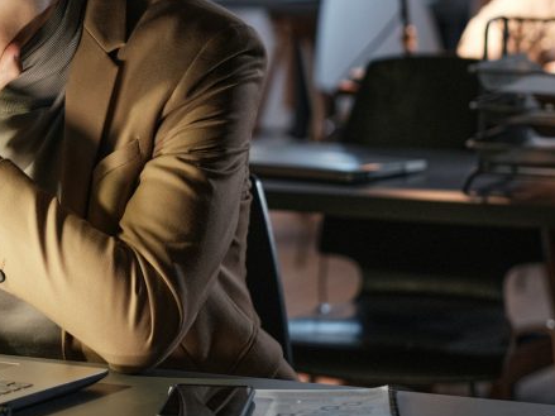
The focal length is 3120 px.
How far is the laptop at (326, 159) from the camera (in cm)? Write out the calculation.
Edges: (248, 156), (425, 170)
Physical span ~ 27.0 cm
Span in pixels = sqrt((425 - 248)**2 + (170 - 156)**2) = 178 px
Depth = focal length * physical span / span in pixels = 3120 * 27.0 / 178 = 473.3 cm
